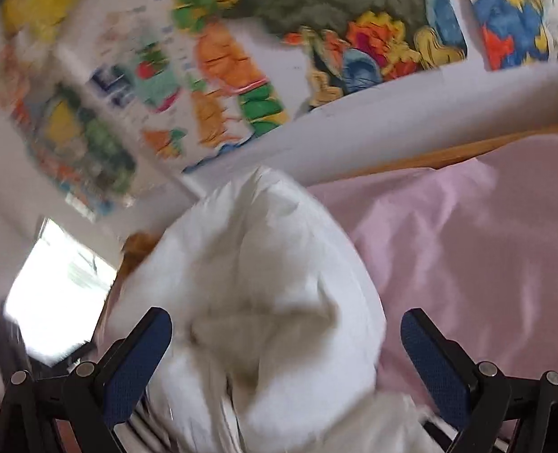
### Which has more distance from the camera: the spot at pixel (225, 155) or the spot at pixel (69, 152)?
The spot at pixel (69, 152).

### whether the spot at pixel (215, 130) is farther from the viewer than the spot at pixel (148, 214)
No.

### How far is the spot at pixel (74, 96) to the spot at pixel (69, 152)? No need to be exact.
24 cm.

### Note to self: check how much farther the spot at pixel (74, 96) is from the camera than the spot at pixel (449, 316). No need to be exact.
20 cm.

